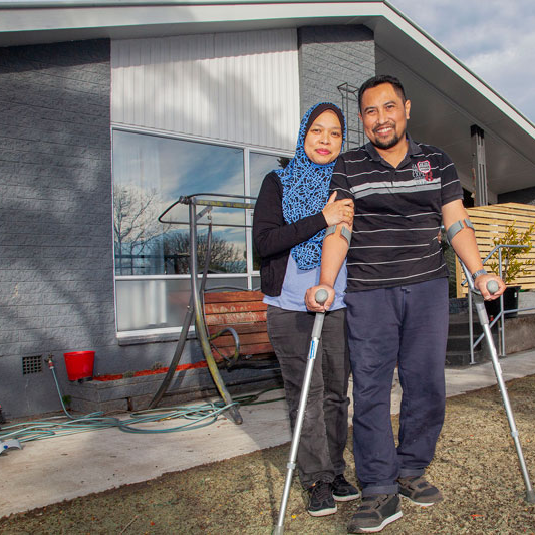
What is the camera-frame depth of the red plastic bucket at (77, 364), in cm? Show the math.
Opposite edges: (64, 362), (94, 362)
True size across the view ≈ 27.2 cm
Size in the image = 94 − 64 = 30 px
Focal length ≈ 530 px
Depth = focal length × true size / size in the image = 530 × 27.2 / 30 = 480.5 cm
